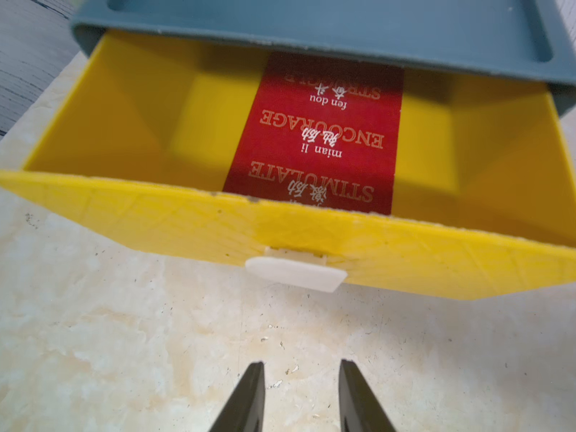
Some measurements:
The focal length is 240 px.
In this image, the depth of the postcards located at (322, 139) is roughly 14.4 cm.
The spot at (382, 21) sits 10.0 cm from the camera.
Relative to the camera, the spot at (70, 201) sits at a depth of 8.8 cm.
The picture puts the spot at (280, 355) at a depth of 24.7 cm.
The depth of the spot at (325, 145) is 14.3 cm.
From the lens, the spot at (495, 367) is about 23.1 cm away.
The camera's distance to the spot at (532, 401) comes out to 21.8 cm.
